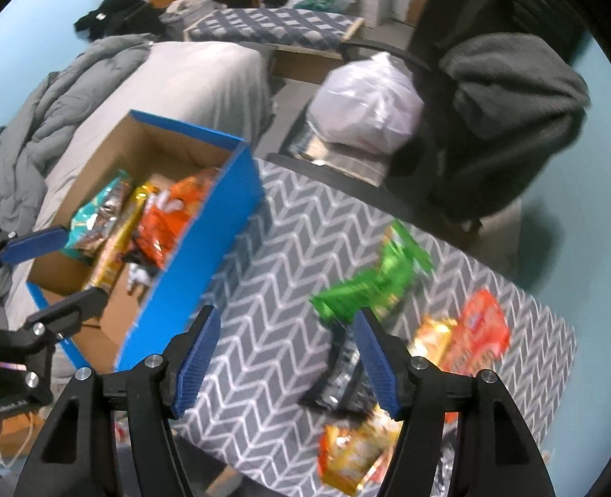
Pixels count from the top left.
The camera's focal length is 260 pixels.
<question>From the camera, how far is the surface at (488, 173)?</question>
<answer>11.7in</answer>
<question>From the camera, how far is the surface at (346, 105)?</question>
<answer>19.3in</answer>
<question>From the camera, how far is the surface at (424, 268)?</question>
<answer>10.4in</answer>
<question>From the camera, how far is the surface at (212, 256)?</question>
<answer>10.9in</answer>
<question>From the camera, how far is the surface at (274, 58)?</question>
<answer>46.1in</answer>
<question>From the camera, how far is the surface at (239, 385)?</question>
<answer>10.4in</answer>
